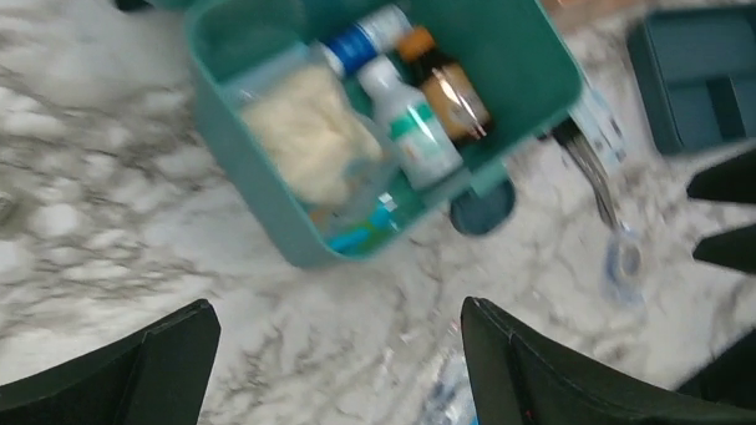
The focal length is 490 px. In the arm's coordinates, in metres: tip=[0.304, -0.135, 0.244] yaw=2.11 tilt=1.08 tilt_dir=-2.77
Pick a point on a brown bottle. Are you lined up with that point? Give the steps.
Brown bottle: pixel (439, 74)
Going straight down, the gripper lands at: (259, 326)
Error right in the image ≈ 0.126 m
Error up in the image ≈ 0.193 m
Image right, in the arm's axes = (cos(yaw), sin(yaw)) = (cos(2.11), sin(2.11)) = (-0.513, 0.858)
Image up, in the arm's axes = (-sin(yaw), cos(yaw)) = (-0.858, -0.513)
Move = error right · image right + error up · image up = 0.126 · (-0.513, 0.858) + 0.193 · (-0.858, -0.513) = (-0.230, 0.009) m
New position = tip + move = (0.304, -0.135) + (-0.230, 0.009) = (0.074, -0.126) m
Distance to move = √((-0.230)² + 0.009²) = 0.230 m
Lined up (within 0.02 m)? 0.230 ≥ 0.02, so no
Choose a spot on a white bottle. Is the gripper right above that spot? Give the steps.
White bottle: pixel (405, 117)
Going straight down, the gripper lands at: (259, 326)
Error right in the image ≈ 0.096 m
Error up in the image ≈ 0.153 m
Image right, in the arm's axes = (cos(yaw), sin(yaw)) = (cos(2.11), sin(2.11)) = (-0.513, 0.858)
Image up, in the arm's axes = (-sin(yaw), cos(yaw)) = (-0.858, -0.513)
Move = error right · image right + error up · image up = 0.096 · (-0.513, 0.858) + 0.153 · (-0.858, -0.513) = (-0.181, 0.004) m
New position = tip + move = (0.304, -0.135) + (-0.181, 0.004) = (0.123, -0.131) m
Distance to move = √((-0.181)² + 0.004²) = 0.181 m
Lined up (within 0.02 m)? 0.181 ≥ 0.02, so no
